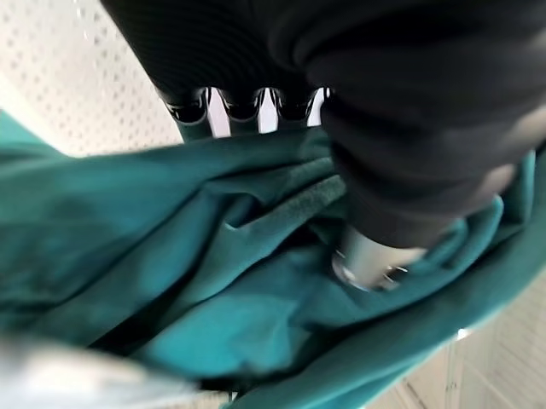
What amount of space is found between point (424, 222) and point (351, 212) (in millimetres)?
19

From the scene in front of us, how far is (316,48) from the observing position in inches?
1.97

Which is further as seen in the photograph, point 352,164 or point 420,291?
point 420,291

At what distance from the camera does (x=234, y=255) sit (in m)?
0.088

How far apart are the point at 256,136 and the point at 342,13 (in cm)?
5.3

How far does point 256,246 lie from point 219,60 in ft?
0.174

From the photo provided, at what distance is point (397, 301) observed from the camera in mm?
96

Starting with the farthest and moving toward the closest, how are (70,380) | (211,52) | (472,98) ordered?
1. (70,380)
2. (211,52)
3. (472,98)

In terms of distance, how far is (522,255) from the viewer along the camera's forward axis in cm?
8.4

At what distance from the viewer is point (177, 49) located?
0.065m

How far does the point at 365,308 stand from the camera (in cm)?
9.8

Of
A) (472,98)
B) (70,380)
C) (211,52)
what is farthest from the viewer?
(70,380)

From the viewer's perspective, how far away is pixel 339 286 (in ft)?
0.313

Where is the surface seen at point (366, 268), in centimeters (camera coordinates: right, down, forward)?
(2.9, 1.6, 8.6)

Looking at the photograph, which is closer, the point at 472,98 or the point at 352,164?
the point at 472,98

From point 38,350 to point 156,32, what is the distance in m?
0.104

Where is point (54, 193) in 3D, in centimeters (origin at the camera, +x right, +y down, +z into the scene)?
(-7.2, -0.9, 8.5)

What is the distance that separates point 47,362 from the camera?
0.087 m

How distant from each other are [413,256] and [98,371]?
4.53 inches

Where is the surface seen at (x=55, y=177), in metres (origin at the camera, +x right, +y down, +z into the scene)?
(-0.070, -0.014, 0.084)

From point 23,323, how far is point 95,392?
0.114 ft

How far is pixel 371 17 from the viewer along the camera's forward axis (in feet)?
0.138
